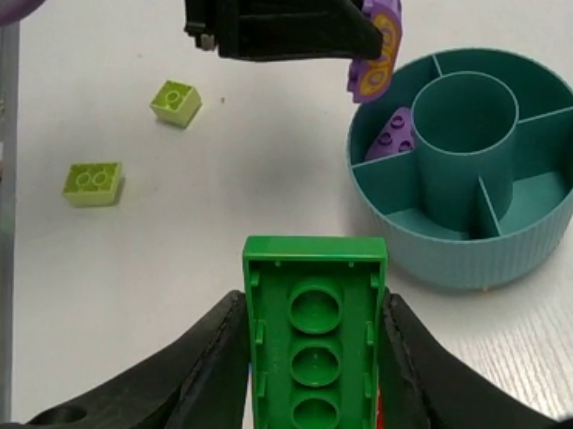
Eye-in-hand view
* **the lime green lego at (91, 184) span across (m):** 0.037
* **the purple brick at (394, 139) vs the lime green lego at (91, 184) farther:** lime green lego
* **Distance (the lime green lego at (91, 184), the green plastic brick at (315, 289)) (m):** 0.437
